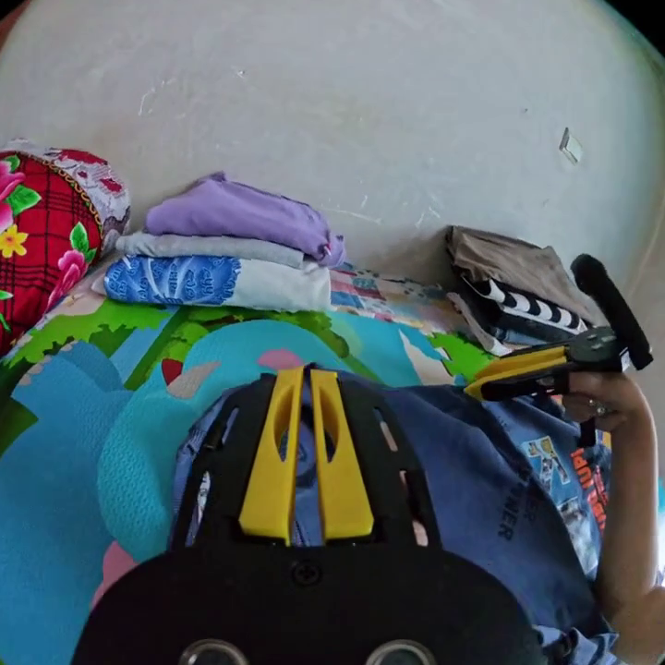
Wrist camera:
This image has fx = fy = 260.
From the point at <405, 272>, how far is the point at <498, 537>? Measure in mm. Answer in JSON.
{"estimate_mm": 787}

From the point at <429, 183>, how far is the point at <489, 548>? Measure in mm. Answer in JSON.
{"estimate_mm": 843}

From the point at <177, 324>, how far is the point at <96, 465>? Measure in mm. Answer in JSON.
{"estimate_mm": 249}

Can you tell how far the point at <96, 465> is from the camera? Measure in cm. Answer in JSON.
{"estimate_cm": 16}

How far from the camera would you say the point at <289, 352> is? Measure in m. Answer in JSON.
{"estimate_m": 0.38}

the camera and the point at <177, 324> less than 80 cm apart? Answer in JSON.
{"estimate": true}

